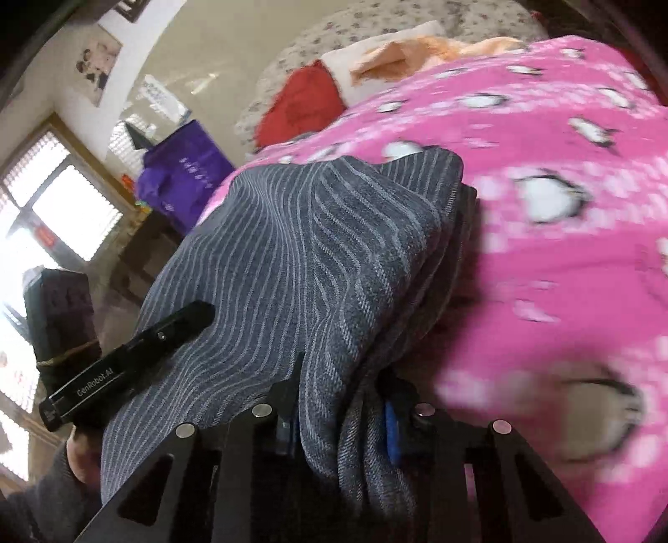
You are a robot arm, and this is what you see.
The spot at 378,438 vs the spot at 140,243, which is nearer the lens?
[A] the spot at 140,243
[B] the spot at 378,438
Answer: [B] the spot at 378,438
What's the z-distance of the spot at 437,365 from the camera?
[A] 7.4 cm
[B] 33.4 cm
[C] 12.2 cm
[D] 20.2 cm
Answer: [C] 12.2 cm
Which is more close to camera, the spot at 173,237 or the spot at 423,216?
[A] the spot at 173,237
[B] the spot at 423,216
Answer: [B] the spot at 423,216
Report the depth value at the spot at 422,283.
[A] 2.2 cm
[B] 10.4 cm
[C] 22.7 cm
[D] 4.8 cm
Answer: [B] 10.4 cm
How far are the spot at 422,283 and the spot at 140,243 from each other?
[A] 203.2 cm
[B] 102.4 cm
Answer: [A] 203.2 cm
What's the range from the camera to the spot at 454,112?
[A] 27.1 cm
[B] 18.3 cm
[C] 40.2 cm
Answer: [B] 18.3 cm
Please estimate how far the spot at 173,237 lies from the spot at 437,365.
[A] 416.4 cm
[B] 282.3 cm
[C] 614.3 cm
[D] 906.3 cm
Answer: [B] 282.3 cm
